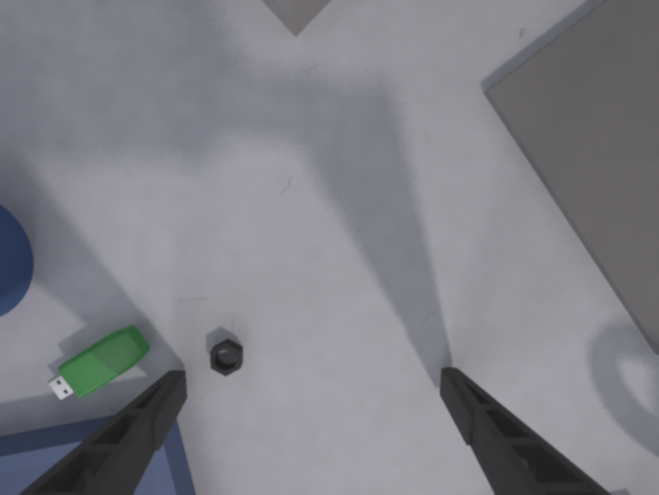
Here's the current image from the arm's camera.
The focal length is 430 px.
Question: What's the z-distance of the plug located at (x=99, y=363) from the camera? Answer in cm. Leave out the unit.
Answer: 13.4

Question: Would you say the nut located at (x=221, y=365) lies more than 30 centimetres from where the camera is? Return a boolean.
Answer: false

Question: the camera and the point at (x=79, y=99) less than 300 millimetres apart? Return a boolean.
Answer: true

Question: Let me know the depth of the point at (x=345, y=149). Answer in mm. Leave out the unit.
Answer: 135

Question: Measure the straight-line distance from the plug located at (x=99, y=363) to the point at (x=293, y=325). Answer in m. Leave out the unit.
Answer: 0.061

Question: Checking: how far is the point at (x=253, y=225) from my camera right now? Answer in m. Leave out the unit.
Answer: 0.137

